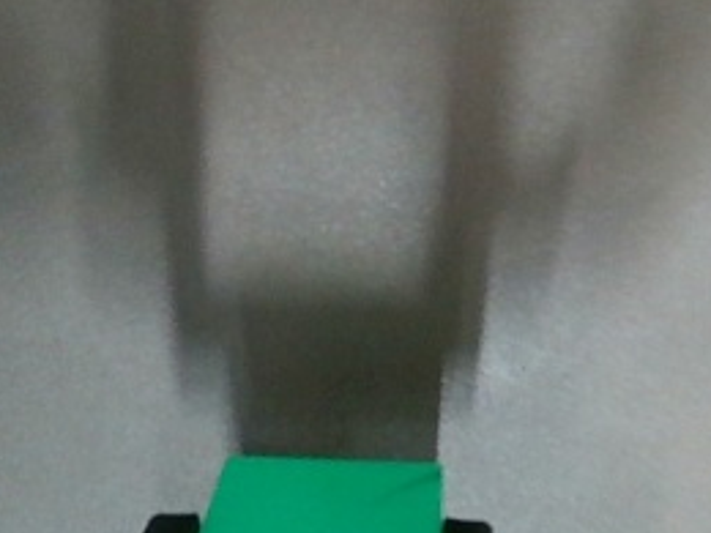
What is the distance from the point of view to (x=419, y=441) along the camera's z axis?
189 millimetres

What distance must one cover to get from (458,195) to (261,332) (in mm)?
41

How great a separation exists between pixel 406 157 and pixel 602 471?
0.224 ft

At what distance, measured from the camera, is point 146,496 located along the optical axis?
0.655ft

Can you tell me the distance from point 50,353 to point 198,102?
0.054 meters

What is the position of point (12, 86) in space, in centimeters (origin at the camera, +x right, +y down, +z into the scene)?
(-5.2, -2.8, 16.2)

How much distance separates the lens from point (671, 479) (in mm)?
187

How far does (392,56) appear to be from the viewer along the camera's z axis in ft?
0.511

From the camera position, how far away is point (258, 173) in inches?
6.54

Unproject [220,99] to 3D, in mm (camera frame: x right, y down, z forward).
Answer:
(-20, -25, 161)

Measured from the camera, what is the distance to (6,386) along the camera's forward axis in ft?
0.616

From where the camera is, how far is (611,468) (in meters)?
0.187

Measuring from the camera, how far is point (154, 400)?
0.188m

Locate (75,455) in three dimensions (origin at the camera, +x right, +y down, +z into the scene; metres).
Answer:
(-0.051, 0.034, 0.195)

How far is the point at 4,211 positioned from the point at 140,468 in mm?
54

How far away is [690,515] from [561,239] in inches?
2.40

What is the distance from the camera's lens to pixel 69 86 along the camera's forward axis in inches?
6.37

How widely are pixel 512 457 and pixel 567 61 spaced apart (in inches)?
2.85
